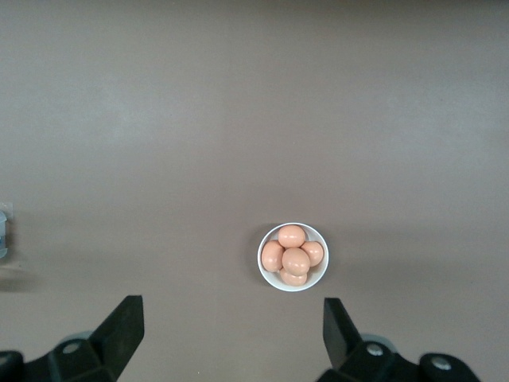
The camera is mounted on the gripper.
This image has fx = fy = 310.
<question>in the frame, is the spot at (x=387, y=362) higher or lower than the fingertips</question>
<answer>lower</answer>
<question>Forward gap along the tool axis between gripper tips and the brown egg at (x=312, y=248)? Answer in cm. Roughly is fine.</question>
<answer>35</answer>
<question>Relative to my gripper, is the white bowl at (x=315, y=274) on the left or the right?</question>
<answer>right</answer>
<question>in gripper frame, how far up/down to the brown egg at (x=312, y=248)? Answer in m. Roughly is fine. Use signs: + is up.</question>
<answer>-0.08</answer>
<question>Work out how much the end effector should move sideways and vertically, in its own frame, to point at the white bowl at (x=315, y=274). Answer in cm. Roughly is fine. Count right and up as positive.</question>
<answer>+12, -12</answer>
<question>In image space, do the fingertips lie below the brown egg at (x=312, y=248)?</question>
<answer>yes</answer>
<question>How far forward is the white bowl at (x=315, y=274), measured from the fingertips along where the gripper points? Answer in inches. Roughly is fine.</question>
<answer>14</answer>
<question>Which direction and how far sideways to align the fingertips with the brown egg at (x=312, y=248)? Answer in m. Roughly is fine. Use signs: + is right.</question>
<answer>+0.11</answer>
